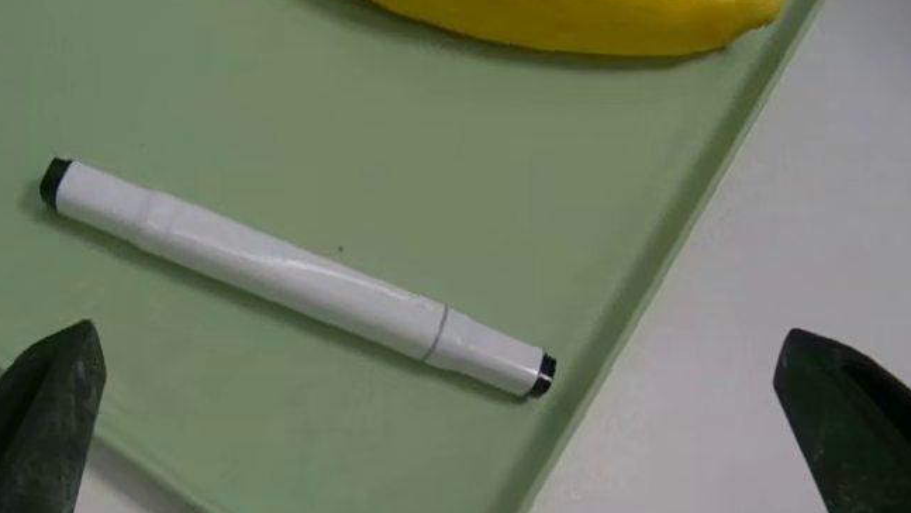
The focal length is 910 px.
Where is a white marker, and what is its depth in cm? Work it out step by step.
Location: (145, 216)
Edge pixels: (43, 177), (551, 380)
Size in pixels = √((551 - 43)² + (380 - 177)²) = 547 px
True size ≈ 15.3 cm
Depth = focal length · true size / size in pixels = 910 · 15.3 / 547 = 25.5 cm
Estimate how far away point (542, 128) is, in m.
0.300
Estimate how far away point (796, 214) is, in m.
0.316
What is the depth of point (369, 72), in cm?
29.1
